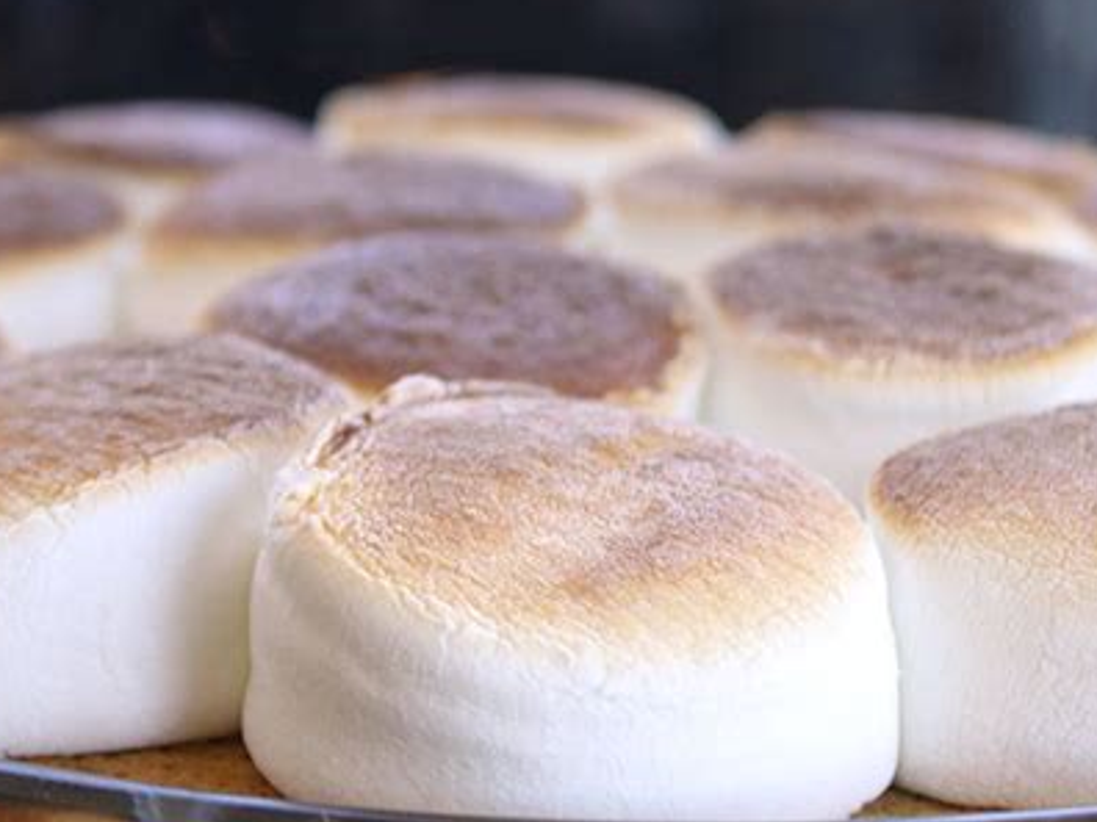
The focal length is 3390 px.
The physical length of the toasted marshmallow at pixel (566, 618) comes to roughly 5.1 centimeters.
